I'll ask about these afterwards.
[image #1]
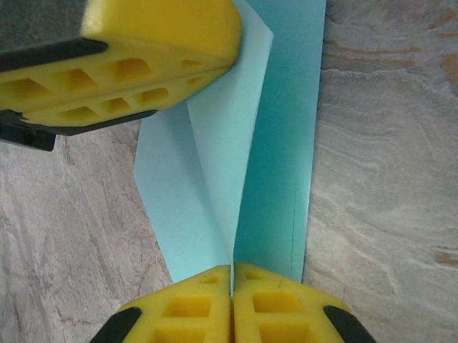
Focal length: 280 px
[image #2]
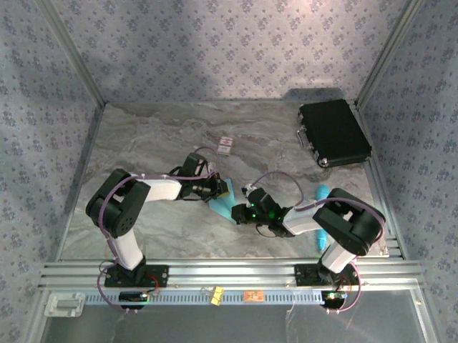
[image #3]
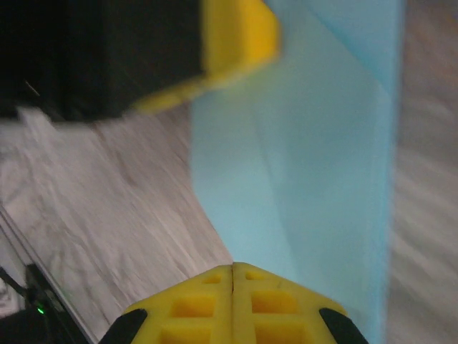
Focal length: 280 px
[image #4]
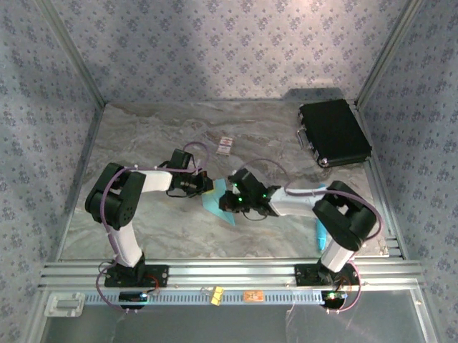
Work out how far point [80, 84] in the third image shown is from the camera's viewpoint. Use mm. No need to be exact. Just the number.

92

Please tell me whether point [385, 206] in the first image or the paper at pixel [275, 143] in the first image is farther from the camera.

paper at pixel [275, 143] in the first image

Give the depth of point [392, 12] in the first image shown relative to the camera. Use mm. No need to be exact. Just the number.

80

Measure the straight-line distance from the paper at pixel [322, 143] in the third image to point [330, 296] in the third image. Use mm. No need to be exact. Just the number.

59

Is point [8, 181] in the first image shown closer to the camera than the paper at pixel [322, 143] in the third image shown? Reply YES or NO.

NO

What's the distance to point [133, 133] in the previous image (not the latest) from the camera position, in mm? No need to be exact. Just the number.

191

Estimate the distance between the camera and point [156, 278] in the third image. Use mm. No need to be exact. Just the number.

187

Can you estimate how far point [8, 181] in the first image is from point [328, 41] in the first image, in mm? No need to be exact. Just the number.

341

